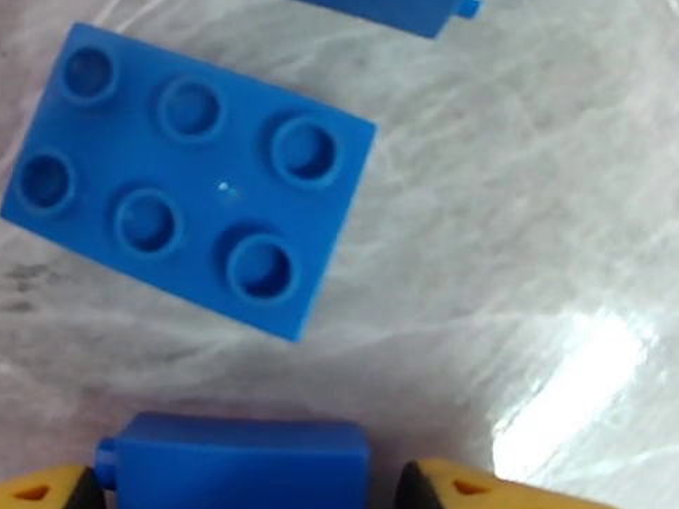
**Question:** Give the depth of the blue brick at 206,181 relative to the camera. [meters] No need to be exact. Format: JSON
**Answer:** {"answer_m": 0.08}

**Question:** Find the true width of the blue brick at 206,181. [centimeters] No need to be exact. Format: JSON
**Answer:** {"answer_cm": 3}

